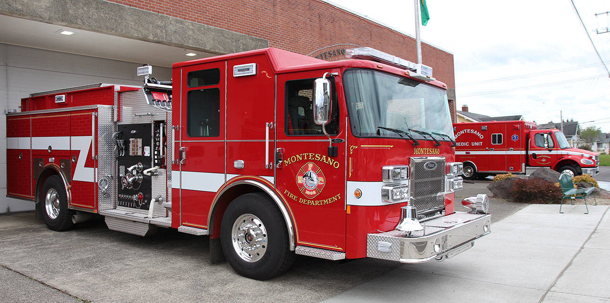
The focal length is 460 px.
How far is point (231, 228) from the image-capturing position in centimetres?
558

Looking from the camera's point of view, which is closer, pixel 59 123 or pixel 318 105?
pixel 318 105

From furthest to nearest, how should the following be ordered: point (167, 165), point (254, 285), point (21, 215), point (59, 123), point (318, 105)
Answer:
point (21, 215), point (59, 123), point (167, 165), point (254, 285), point (318, 105)

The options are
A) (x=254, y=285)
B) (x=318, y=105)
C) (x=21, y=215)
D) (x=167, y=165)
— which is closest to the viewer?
(x=318, y=105)

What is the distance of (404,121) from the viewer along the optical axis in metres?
5.18

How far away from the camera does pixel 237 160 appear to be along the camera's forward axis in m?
5.57

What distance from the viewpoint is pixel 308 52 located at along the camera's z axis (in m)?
14.8

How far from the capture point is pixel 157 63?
41.2 ft

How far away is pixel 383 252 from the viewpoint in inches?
176

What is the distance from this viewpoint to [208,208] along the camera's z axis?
231 inches

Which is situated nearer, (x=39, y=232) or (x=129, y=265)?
(x=129, y=265)

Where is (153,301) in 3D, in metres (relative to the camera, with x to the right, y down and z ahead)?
(-1.56, 1.55, 4.69)

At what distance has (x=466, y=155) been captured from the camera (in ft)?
68.3

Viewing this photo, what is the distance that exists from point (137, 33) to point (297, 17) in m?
5.92

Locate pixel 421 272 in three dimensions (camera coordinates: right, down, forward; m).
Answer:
(1.49, 1.55, 5.86)

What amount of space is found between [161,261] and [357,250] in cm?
310

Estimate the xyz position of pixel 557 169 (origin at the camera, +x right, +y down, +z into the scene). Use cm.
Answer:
(997, 71, 1798)

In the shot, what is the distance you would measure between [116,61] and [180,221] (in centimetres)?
744

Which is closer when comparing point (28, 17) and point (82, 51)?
point (28, 17)

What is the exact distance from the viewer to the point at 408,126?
521 centimetres

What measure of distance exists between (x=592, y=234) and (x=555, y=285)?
142 inches

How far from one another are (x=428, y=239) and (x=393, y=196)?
1.83 ft

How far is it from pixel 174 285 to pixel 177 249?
6.04 feet
